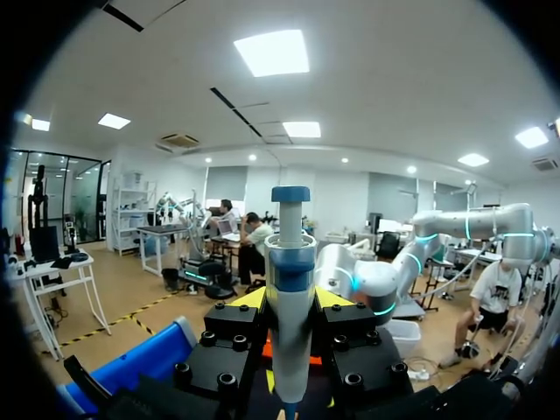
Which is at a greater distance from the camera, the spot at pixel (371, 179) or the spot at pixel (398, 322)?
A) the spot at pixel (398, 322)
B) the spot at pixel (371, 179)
B)
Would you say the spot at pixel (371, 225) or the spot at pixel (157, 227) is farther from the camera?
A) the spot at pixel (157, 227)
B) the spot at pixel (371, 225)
B)
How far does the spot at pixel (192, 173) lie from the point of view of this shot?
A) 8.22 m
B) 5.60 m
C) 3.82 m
B)
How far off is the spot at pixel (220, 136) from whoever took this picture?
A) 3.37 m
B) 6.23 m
A)
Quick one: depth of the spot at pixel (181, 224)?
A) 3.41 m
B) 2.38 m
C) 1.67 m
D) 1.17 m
A)
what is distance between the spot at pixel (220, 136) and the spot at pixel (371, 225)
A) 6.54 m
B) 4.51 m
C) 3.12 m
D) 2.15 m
B)
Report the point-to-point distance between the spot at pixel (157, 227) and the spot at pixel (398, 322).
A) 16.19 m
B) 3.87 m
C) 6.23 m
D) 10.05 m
B)
